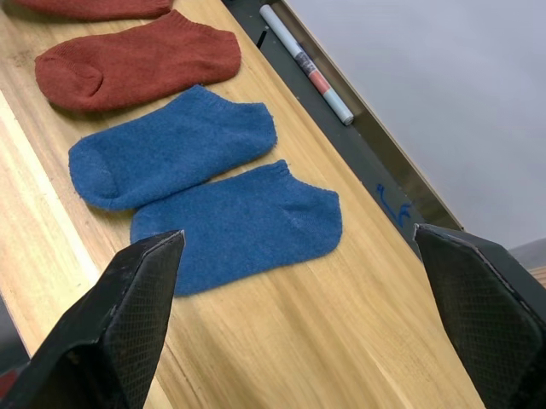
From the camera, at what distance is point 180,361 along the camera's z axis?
0.213 metres

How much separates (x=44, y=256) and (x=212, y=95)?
194 millimetres

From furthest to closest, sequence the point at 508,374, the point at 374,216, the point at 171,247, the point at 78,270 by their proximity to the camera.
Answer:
the point at 374,216 > the point at 78,270 > the point at 171,247 > the point at 508,374

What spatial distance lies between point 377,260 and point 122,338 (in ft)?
0.851

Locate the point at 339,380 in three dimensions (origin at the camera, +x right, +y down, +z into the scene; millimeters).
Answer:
(48, 130, 242)

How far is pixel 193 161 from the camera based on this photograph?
0.268 m

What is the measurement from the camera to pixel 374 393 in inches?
9.67

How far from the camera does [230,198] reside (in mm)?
270

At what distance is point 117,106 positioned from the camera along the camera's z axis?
28.4cm

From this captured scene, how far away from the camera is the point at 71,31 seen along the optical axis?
1.024 feet

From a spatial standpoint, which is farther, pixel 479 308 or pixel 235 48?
pixel 235 48

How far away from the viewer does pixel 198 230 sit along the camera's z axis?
0.248 meters

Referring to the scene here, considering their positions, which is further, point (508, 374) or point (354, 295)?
point (354, 295)

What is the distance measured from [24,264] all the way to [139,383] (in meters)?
0.196

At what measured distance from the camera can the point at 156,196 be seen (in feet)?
0.813

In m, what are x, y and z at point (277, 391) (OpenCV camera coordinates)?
(0.003, 0.129, 0.225)

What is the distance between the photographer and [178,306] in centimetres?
22.5

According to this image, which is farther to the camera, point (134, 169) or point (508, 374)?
point (134, 169)

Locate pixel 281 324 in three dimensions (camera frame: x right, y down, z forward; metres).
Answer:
(0.006, 0.089, 0.243)

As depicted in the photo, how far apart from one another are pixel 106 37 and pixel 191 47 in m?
0.079

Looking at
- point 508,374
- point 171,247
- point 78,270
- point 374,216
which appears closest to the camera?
point 508,374

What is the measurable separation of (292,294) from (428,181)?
3.272 ft

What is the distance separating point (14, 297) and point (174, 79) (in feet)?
0.720
